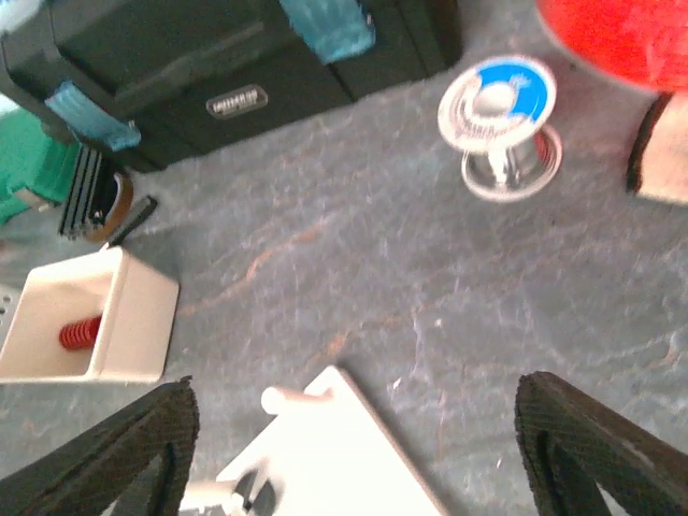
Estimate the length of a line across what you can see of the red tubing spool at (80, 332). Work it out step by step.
Actual size: about 2.8 cm
Edge pixels: (78, 321), (84, 349)
Apparent size = sqrt((84 - 78)^2 + (349 - 321)^2) = 29 px
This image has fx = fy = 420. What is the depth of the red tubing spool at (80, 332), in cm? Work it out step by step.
Depth = focal length * actual size / apparent size = 420 * 2.8 / 29 = 40.6 cm
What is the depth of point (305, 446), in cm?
26.6
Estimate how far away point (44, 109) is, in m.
0.375
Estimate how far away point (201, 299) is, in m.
0.382
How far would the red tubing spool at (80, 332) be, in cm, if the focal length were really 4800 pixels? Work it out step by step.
Depth = focal length * actual size / apparent size = 4800 * 2.8 / 29 = 463.4 cm
